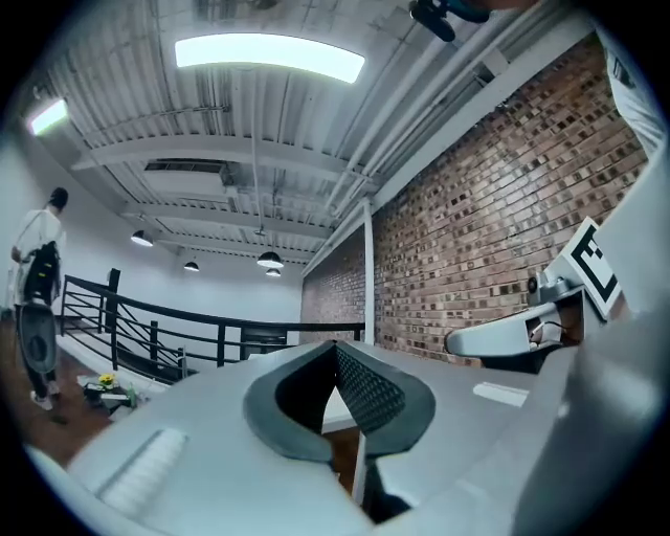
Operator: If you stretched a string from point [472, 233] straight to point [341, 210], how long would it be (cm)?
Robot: ~182.2 cm
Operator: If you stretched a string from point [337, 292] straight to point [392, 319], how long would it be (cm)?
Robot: ~153.3 cm
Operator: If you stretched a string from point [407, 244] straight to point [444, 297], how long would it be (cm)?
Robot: ~60.9 cm
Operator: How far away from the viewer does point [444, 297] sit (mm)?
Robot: ~975 mm
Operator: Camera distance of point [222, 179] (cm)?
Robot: ~175.9 cm
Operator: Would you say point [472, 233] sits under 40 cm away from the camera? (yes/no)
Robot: no
